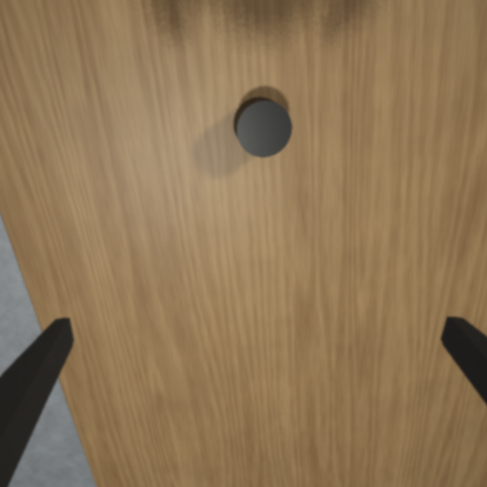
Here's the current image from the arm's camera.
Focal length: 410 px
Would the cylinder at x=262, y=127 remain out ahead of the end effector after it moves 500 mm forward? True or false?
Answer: False.
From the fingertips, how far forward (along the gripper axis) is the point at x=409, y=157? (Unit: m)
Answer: 0.289 m.
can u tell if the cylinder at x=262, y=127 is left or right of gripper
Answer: Right.
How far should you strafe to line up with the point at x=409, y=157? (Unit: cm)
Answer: 16.8 cm right.
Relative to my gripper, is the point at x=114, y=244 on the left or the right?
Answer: Left.
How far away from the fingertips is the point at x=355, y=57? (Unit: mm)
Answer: 312 mm.
